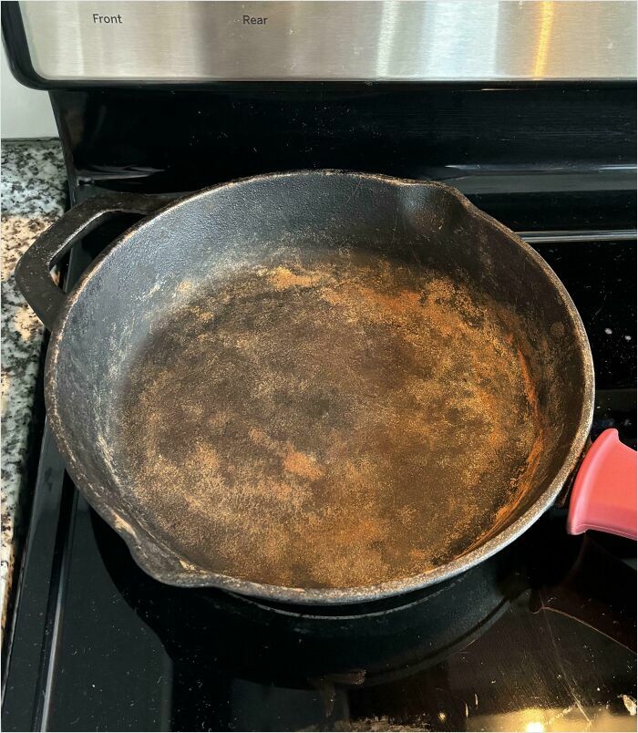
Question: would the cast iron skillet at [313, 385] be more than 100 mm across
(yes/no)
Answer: yes

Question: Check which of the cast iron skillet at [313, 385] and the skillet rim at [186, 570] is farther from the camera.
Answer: the cast iron skillet

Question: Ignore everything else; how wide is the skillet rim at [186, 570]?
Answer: ~261 mm

